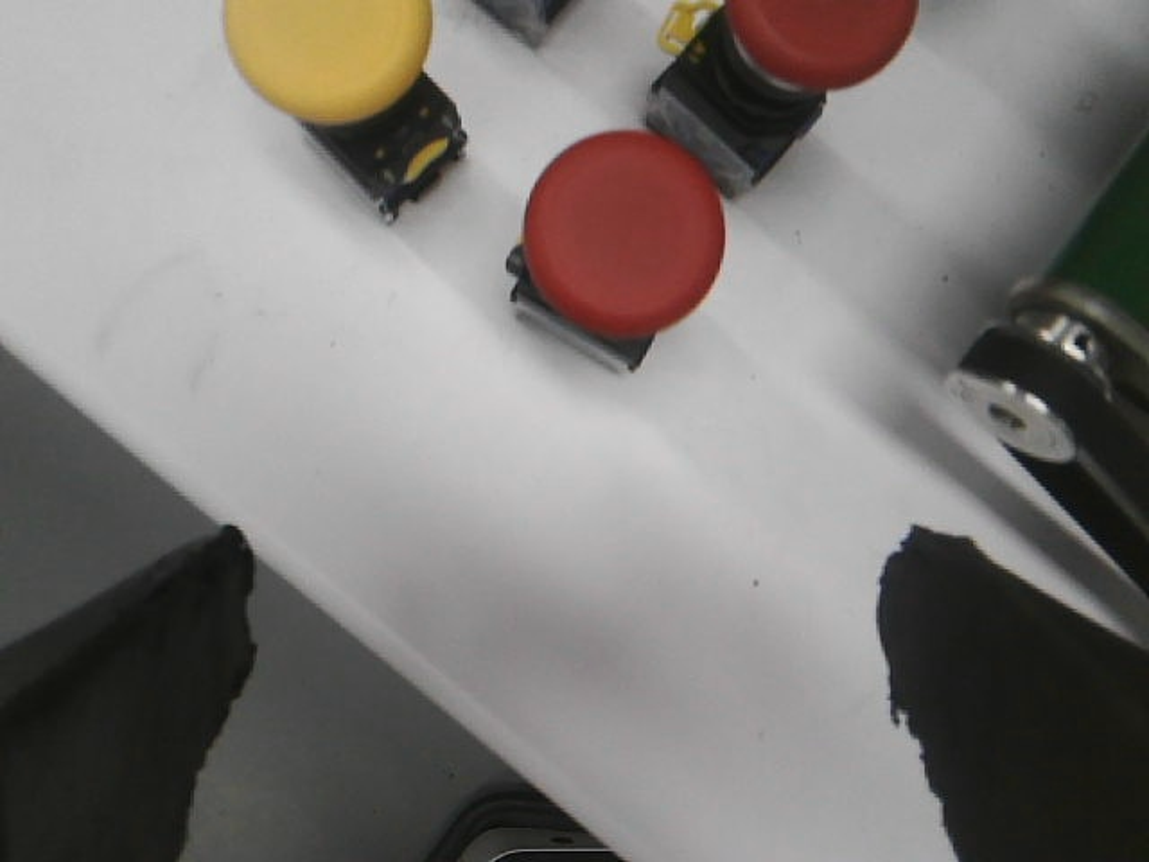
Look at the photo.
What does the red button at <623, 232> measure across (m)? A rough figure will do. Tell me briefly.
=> Close to 0.04 m.
